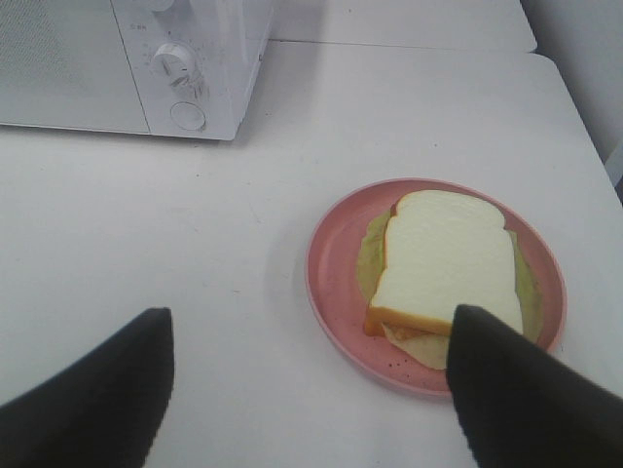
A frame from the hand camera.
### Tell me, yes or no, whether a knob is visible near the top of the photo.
Yes, a knob is visible.

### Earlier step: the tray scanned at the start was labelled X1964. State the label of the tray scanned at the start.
X1964

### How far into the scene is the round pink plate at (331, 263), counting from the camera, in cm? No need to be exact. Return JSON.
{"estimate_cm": 43}

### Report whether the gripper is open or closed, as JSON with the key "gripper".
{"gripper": "open"}

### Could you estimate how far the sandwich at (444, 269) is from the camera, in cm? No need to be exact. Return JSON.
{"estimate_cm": 37}

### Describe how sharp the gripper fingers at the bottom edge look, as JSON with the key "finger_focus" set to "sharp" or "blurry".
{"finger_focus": "blurry"}

